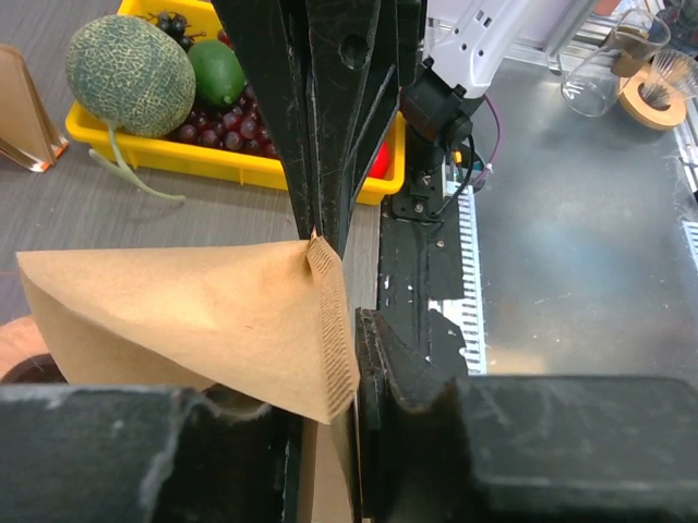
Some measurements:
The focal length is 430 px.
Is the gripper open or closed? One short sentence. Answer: The gripper looks closed on the brown paper filter.
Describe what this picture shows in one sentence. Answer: A wrist-camera view of black gripper jaws by a brown paper coffee filter, with a yellow bin of fruit behind it and a grey work surface with a glass vessel to the right.
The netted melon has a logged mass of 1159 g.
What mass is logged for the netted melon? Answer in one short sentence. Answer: The netted melon's logged mass is 1159 g.
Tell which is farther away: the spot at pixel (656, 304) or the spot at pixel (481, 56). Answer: spot at pixel (656, 304)
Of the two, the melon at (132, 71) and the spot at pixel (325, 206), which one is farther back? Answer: melon at (132, 71)
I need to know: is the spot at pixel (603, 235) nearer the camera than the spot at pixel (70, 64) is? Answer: no
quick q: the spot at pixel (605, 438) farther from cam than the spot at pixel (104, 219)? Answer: no
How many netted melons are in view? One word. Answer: One
